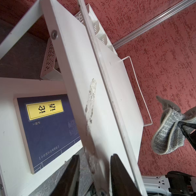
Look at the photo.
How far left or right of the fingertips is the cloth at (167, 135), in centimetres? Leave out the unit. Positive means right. 20.3
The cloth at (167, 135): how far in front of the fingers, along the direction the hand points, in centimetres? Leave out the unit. 16.9
